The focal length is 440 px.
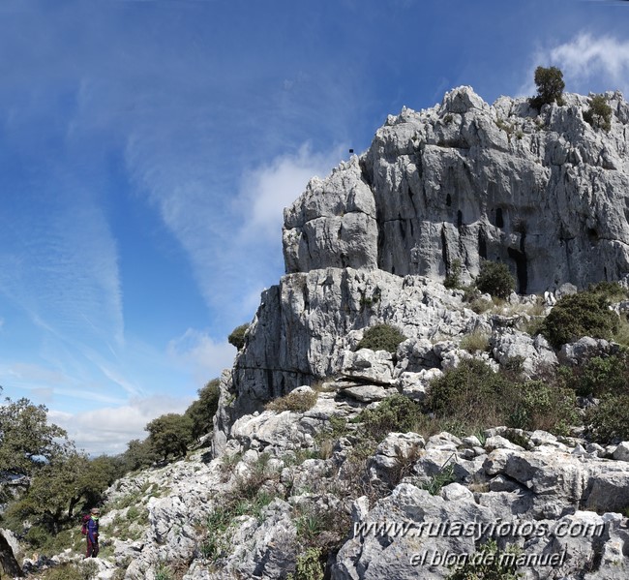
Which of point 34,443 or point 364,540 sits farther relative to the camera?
point 34,443

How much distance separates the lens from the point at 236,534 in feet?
26.5

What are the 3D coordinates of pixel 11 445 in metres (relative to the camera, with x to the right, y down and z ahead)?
(-13.10, 6.73, 18.86)

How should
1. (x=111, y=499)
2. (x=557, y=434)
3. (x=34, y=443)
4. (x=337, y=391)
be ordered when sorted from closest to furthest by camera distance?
(x=557, y=434) → (x=337, y=391) → (x=34, y=443) → (x=111, y=499)

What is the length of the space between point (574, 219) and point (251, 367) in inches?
1438

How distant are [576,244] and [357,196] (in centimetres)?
2220

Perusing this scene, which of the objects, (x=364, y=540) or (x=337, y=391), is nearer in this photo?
(x=364, y=540)

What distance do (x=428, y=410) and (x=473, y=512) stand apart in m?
6.28

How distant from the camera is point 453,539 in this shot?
213 inches

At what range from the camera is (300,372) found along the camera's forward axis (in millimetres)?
44281

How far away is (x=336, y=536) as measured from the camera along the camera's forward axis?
6762 millimetres

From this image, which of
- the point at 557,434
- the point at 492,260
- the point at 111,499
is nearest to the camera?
the point at 557,434

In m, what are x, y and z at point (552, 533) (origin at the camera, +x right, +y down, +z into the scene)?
(2.74, 2.80, 5.03)

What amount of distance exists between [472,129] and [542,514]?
4813cm

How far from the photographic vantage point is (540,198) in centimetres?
4462

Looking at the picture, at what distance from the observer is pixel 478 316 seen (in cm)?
2538

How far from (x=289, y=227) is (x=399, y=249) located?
13.1m

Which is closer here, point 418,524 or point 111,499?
point 418,524

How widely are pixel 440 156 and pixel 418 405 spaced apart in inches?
1612

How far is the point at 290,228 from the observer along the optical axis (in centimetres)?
5097

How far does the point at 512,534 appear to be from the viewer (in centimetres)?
530

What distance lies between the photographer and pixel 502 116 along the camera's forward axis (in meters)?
50.2

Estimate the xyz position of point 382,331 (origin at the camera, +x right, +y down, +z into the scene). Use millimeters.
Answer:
(3955, 2413, 25312)
